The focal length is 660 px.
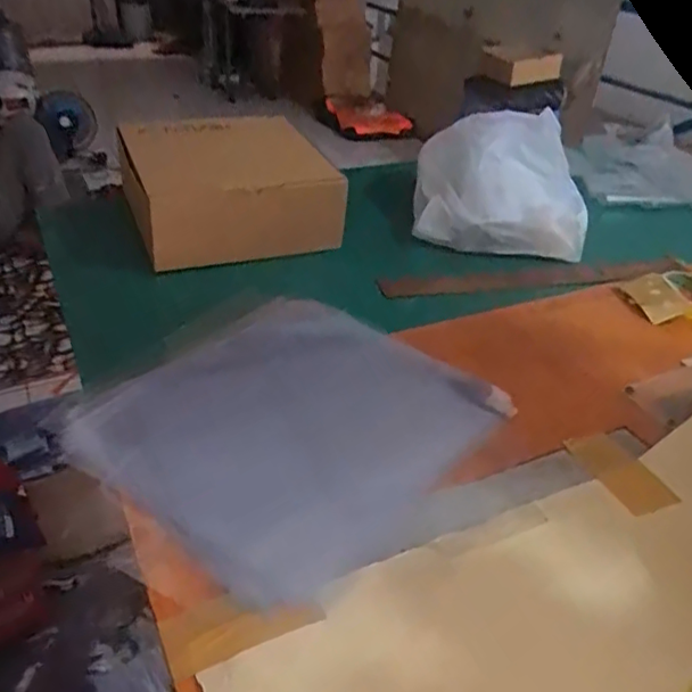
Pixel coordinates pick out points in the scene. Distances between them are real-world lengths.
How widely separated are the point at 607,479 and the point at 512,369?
0.573 feet

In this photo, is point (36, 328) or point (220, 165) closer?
point (220, 165)

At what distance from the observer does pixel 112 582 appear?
4.532ft

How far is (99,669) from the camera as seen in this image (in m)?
1.191

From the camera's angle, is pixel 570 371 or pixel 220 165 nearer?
pixel 570 371

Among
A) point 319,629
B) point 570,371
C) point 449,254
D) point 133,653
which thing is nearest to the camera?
point 319,629

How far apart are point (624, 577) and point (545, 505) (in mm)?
77

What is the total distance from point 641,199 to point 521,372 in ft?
1.907

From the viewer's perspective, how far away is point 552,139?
0.974 metres

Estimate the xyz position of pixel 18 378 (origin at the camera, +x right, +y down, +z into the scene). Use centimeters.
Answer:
(-96.8, 9.6, 194.8)

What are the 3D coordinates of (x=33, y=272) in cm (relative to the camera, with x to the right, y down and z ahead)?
(-118.2, -27.8, 249.0)

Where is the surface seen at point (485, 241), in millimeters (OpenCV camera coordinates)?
(195, -146, 920)

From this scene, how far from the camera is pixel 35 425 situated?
54.21 inches

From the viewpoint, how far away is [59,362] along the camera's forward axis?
6.432 ft

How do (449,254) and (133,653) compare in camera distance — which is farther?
(133,653)

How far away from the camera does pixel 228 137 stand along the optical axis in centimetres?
105.0

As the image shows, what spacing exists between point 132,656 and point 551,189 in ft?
3.716

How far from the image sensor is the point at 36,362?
6.634 feet

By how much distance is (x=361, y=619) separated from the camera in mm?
432

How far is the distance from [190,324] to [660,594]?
0.543m

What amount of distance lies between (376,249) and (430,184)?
154 mm

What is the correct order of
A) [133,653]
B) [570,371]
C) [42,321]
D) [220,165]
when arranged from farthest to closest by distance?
[42,321] > [133,653] > [220,165] > [570,371]

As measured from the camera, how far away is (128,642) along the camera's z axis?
131.4 centimetres
